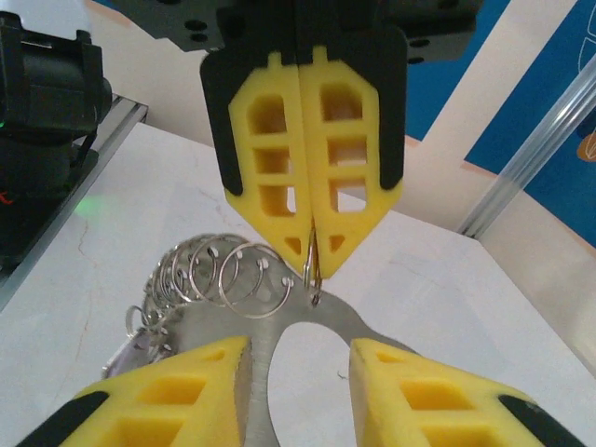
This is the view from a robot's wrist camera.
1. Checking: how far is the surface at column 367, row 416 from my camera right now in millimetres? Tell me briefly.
The depth is 73 mm.
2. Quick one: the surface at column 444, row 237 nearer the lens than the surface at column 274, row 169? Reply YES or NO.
NO
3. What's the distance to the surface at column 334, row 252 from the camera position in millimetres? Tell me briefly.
I'd say 107 mm.
